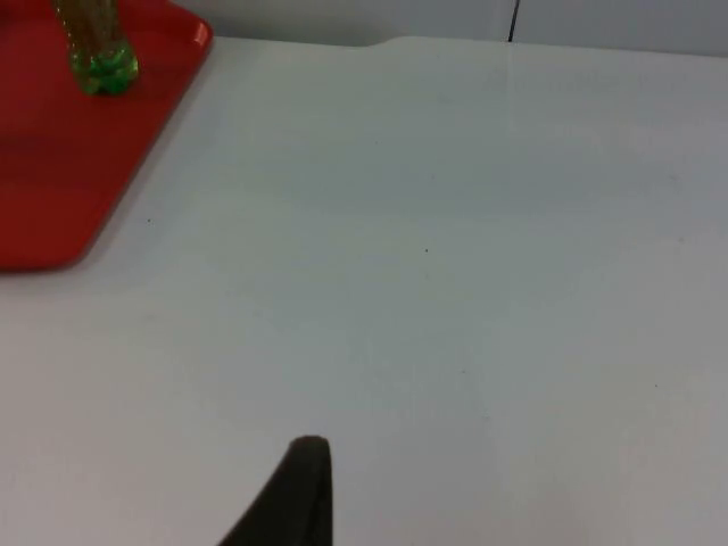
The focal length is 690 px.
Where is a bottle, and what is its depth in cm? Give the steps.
Position in the image: (102, 59)
Edges: (68, 52), (124, 36)
Apparent size = √((124 − 68)² + (52 − 36)²) = 58 px
Actual size ≈ 5.1 cm
Depth = focal length × actual size / apparent size = 690 × 5.1 / 58 = 60.7 cm
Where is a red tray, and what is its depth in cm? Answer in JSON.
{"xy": [74, 148], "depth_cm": 60.0}
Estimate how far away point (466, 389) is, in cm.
45.2
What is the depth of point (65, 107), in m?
0.637
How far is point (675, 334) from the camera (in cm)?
48.5
